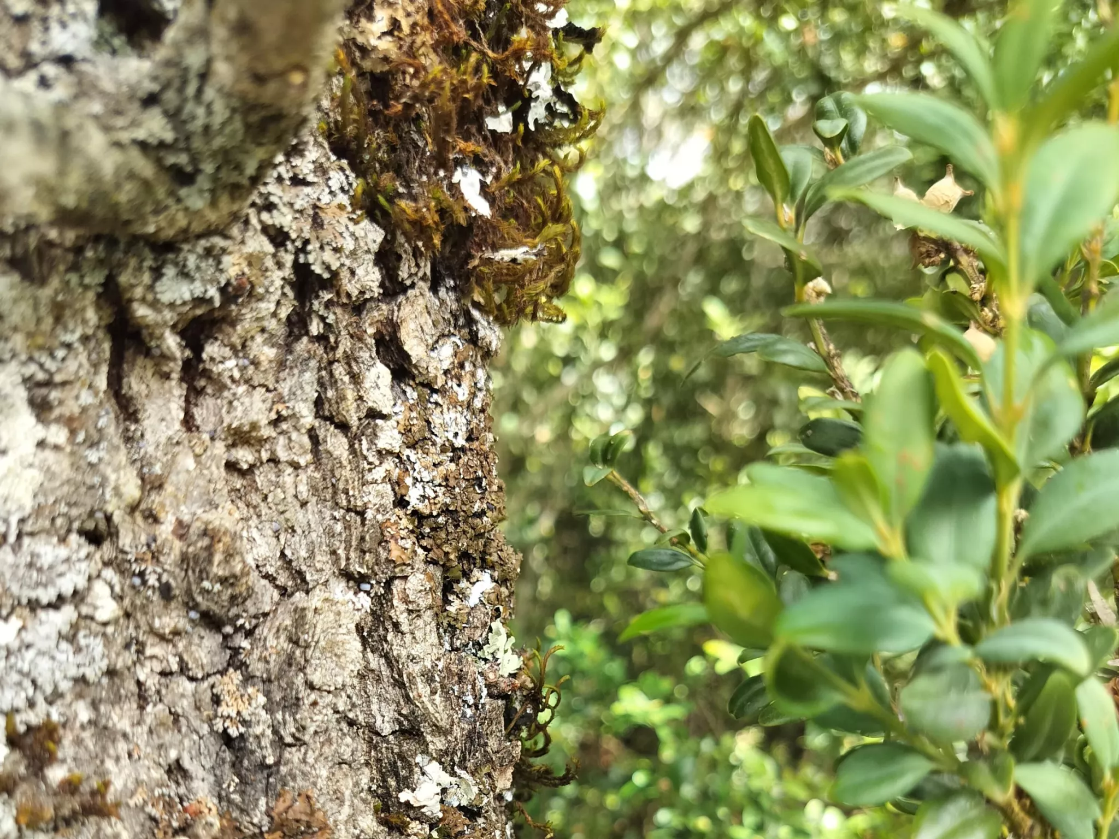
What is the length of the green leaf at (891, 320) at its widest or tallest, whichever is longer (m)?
0.021 meters
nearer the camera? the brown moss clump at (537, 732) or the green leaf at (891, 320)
The green leaf
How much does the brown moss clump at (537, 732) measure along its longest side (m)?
0.033 meters
